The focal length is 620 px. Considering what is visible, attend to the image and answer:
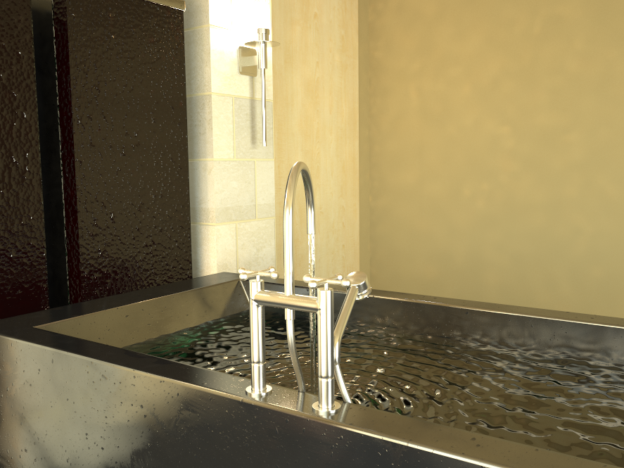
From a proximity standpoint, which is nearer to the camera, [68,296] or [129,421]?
[129,421]

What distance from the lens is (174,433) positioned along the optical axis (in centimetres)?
135

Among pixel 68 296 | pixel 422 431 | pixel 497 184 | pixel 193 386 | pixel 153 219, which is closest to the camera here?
pixel 422 431

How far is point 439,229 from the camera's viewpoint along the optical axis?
4.56 m

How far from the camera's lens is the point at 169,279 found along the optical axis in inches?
110

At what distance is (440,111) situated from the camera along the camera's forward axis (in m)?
4.47

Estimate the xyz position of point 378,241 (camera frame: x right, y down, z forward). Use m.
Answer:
(0.52, 0.06, 4.87)

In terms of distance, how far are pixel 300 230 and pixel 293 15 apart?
4.49 ft

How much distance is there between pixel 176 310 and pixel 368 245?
9.38 feet

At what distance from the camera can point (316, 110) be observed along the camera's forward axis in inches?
165

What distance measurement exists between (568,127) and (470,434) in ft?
11.2

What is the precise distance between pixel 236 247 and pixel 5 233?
3.85ft

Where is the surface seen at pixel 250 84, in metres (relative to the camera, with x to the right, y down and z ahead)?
(-0.31, -0.76, 3.15)

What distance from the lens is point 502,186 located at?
426 centimetres

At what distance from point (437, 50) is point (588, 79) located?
1.06 meters

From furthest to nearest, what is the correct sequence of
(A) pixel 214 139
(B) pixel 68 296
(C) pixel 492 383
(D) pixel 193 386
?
(A) pixel 214 139 → (B) pixel 68 296 → (C) pixel 492 383 → (D) pixel 193 386

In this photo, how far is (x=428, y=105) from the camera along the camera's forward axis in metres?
4.52

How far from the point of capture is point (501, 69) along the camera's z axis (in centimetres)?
419

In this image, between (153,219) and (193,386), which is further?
(153,219)

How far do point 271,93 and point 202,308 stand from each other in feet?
4.70

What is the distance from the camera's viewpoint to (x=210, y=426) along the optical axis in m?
1.28

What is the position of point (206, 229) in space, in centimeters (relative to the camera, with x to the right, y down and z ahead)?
(-51, -2, 304)

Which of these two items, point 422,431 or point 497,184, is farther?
point 497,184
